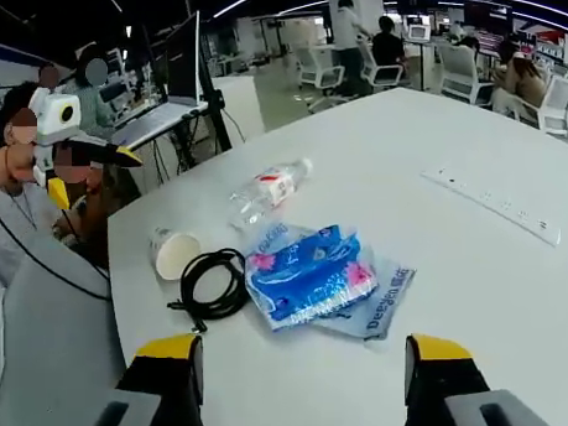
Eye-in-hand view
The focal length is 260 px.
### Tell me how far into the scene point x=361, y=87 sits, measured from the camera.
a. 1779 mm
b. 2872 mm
b

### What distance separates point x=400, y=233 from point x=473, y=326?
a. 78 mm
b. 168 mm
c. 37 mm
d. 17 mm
b

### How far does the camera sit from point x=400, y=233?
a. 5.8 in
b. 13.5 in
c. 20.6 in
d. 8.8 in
b

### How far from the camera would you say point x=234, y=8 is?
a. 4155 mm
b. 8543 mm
a

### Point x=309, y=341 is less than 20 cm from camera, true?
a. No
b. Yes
a

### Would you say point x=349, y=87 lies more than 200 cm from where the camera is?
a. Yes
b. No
a

